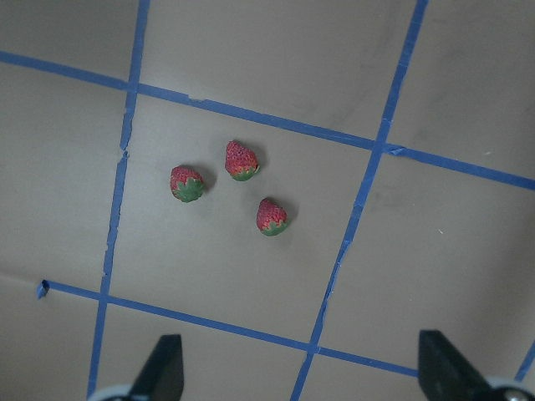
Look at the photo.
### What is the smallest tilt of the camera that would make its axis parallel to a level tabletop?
74 degrees

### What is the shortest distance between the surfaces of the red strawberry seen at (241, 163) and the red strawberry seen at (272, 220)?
3.0 centimetres

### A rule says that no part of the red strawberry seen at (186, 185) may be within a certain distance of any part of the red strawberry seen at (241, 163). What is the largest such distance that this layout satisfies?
2.7 centimetres

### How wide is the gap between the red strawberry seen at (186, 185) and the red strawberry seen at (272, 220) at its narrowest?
5.6 centimetres

